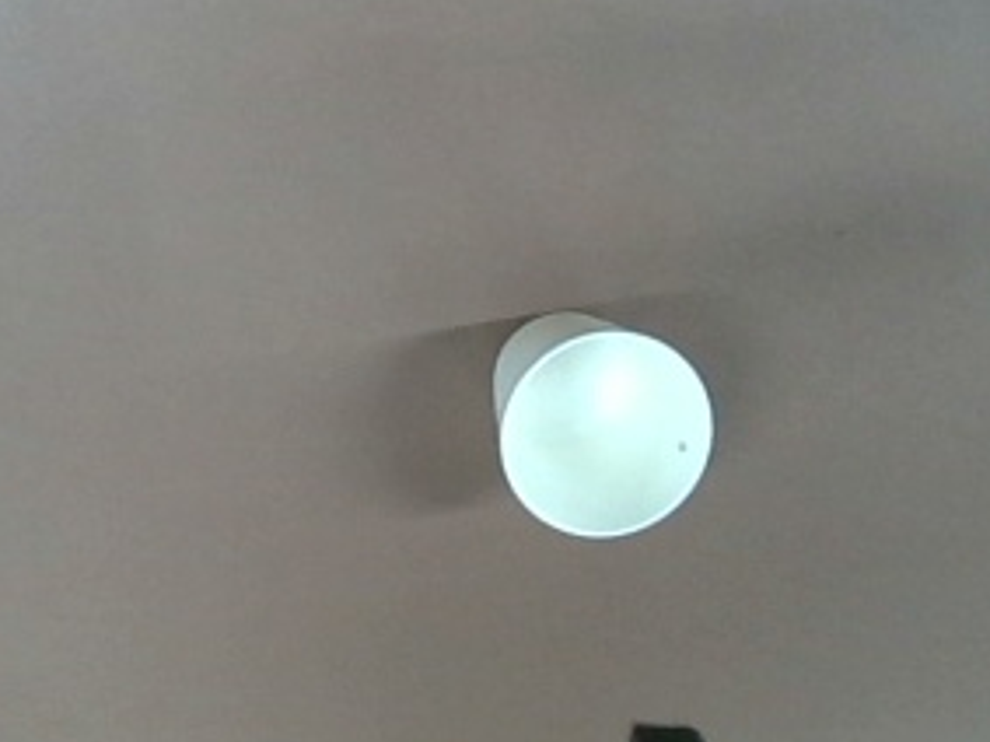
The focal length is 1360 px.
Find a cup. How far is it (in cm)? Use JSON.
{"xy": [599, 407], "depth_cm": 49.2}
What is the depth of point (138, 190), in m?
0.553
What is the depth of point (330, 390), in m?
0.571
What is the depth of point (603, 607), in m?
0.592
